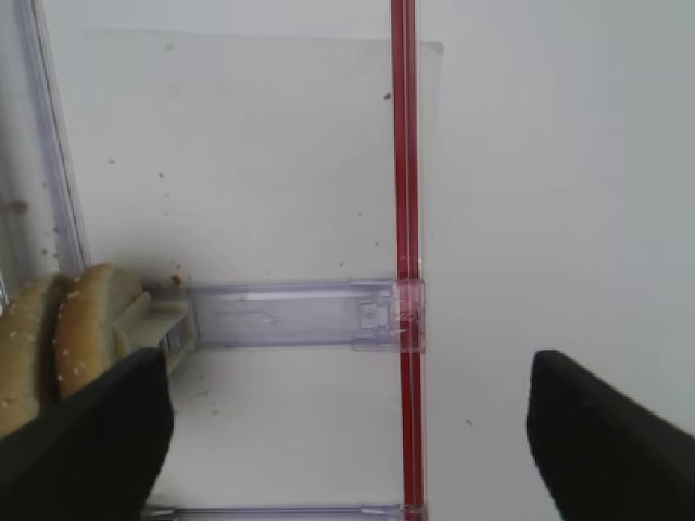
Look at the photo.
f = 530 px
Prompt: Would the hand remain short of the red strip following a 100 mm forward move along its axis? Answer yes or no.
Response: Yes

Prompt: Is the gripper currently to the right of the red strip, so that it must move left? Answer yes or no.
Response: No

